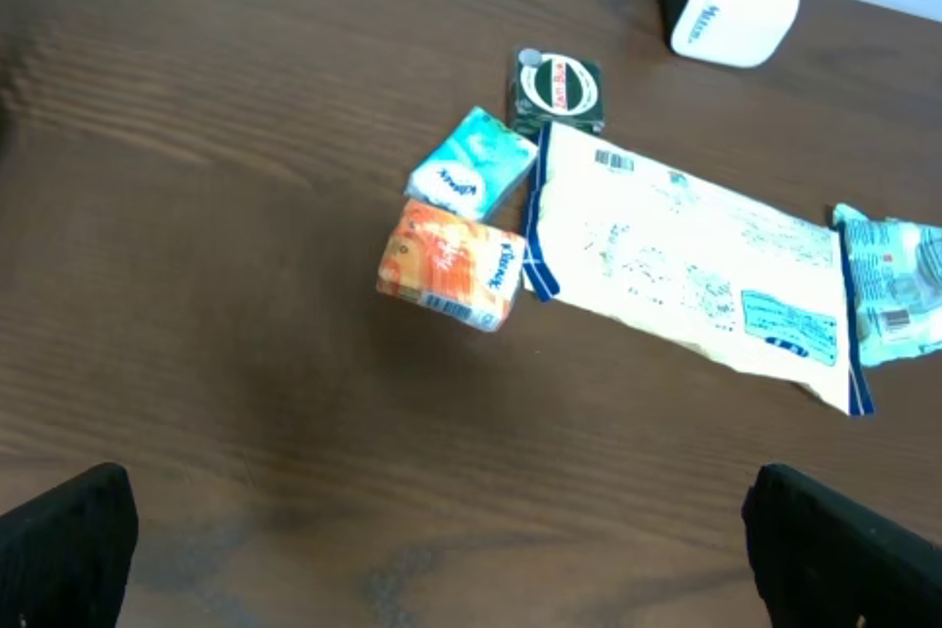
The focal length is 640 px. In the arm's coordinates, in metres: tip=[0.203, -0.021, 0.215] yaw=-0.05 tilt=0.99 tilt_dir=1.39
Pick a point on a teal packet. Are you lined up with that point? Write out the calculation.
Teal packet: at (463, 180)
Where the gripper would land if lowered straight down: (329, 589)
Error right in the picture ≈ 0.055 m
Error up in the picture ≈ 0.216 m
Picture right, in the arm's axes = (cos(yaw), sin(yaw)) = (cos(-0.05), sin(-0.05)) = (0.999, -0.050)
Picture up, in the arm's axes = (-sin(yaw), cos(yaw)) = (0.050, 0.999)
Move = error right × picture right + error up × picture up = 0.055 × (0.999, -0.050) + 0.216 × (0.050, 0.999) = (0.066, 0.213) m
New position = tip + move = (0.203, -0.021) + (0.066, 0.213) = (0.269, 0.192) m
Length of the move = √(0.066² + 0.213²) = 0.223 m
Lined up (within 0.02 m)? 0.223 ≥ 0.02, so no
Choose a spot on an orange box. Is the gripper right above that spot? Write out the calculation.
Orange box: at (451, 268)
Where the gripper would land if lowered straight down: (329, 589)
Error right in the picture ≈ 0.049 m
Error up in the picture ≈ 0.159 m
Picture right, in the arm's axes = (cos(yaw), sin(yaw)) = (cos(-0.05), sin(-0.05)) = (0.999, -0.050)
Picture up, in the arm's axes = (-sin(yaw), cos(yaw)) = (0.050, 0.999)
Move = error right × picture right + error up × picture up = 0.049 × (0.999, -0.050) + 0.159 × (0.050, 0.999) = (0.057, 0.156) m
New position = tip + move = (0.203, -0.021) + (0.057, 0.156) = (0.260, 0.135) m
Length of the move = √(0.057² + 0.156²) = 0.166 m
Lined up (within 0.02 m)? 0.166 ≥ 0.02, so no
